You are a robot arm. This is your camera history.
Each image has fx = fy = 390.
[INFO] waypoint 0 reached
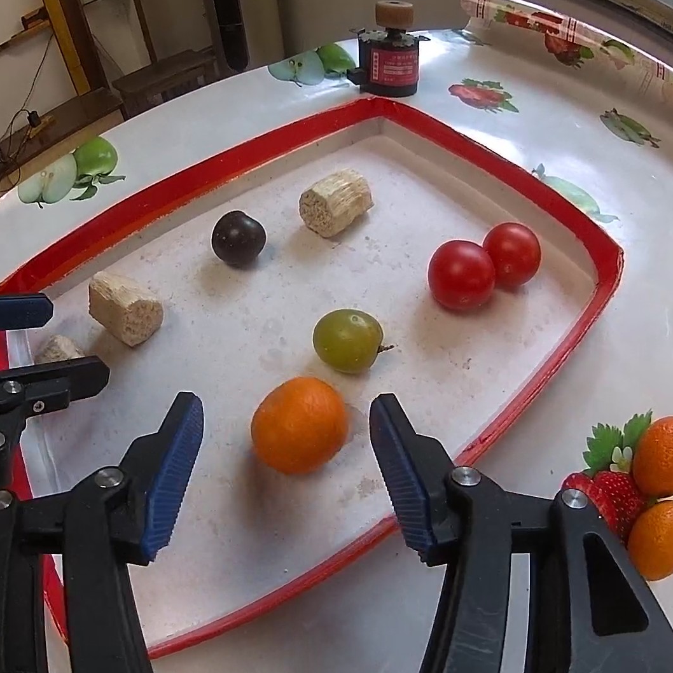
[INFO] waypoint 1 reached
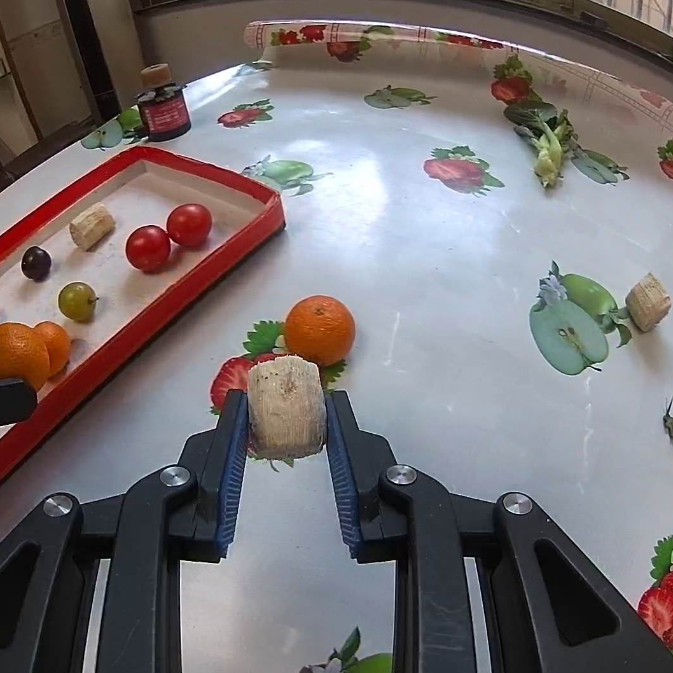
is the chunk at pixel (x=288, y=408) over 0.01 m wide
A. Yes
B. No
A
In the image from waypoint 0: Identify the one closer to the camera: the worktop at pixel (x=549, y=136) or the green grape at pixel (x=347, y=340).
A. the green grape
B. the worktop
A
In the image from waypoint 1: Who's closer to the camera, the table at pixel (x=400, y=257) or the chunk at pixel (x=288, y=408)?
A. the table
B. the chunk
B
